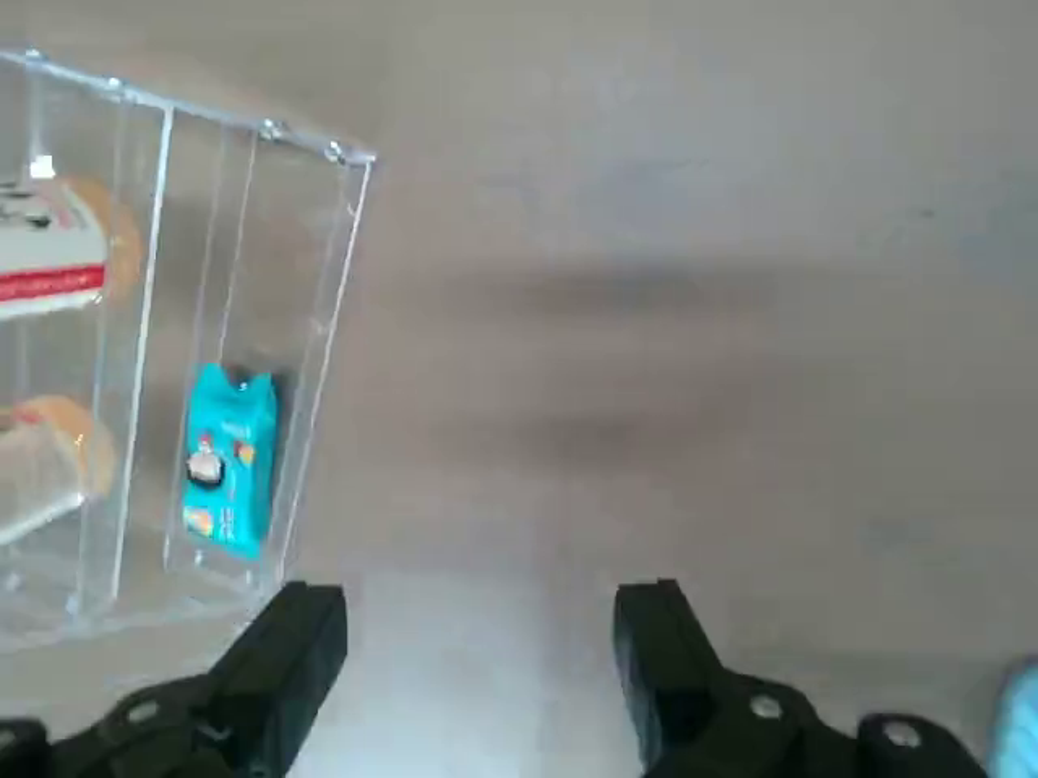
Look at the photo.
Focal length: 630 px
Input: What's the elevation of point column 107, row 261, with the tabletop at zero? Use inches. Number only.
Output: 3.7
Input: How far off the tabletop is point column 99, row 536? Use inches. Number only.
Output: 0.8
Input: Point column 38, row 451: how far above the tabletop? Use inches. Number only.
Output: 4.4
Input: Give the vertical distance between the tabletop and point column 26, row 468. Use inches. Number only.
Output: 4.8
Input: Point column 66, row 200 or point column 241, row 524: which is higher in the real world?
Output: point column 66, row 200
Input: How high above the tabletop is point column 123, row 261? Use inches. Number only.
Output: 3.3
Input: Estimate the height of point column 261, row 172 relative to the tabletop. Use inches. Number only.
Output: 0.0
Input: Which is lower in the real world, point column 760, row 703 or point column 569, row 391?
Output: point column 569, row 391
